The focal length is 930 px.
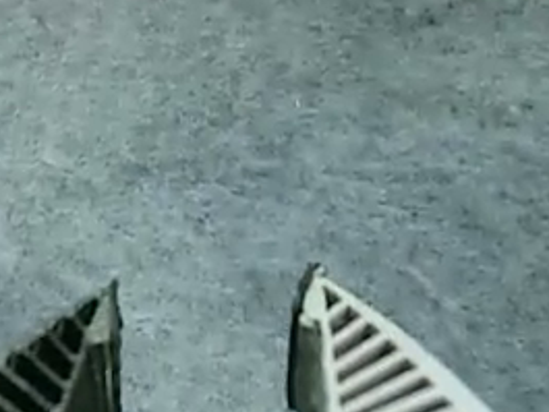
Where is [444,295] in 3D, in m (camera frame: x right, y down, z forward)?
(0.040, 0.021, 0.229)

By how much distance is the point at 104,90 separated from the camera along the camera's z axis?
0.845 feet

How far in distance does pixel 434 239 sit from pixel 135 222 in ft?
0.243

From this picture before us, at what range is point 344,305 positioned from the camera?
123 mm

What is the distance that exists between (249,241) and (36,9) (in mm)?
102

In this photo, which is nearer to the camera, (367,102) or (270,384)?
(270,384)

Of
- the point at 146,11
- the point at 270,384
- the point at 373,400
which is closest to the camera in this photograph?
the point at 373,400

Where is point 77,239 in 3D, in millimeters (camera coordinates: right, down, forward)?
(-50, 9, 234)

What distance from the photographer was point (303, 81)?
26.0cm

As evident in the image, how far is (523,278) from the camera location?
0.759 feet

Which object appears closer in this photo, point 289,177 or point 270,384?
point 270,384

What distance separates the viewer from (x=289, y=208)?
239 millimetres

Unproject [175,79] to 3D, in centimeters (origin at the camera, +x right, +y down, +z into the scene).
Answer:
(-2.8, -3.5, 26.0)

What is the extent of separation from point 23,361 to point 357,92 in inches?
6.39

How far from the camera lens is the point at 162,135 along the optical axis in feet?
0.821

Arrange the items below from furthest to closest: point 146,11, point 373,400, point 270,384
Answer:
point 146,11, point 270,384, point 373,400

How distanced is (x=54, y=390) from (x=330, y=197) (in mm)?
138

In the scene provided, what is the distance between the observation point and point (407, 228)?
23.7 centimetres

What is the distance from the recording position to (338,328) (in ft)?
0.393

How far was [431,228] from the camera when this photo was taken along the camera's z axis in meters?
0.237

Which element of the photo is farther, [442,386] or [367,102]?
[367,102]

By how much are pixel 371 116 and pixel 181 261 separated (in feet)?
0.216
